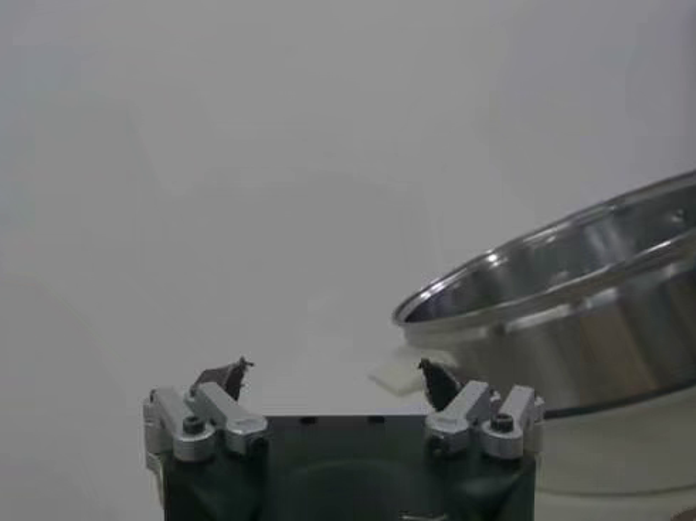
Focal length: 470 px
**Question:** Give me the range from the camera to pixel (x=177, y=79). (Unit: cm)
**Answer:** About 65 centimeters.

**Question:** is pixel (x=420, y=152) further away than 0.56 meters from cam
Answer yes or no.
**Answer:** yes

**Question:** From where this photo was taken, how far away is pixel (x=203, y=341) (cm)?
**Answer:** Close to 65 centimeters.

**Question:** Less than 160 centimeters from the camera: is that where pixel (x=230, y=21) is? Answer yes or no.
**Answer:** yes

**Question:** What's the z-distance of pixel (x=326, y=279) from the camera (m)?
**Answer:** It's roughly 0.69 meters from the lens.

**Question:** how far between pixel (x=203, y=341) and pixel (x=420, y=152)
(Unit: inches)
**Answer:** I get 17 inches.

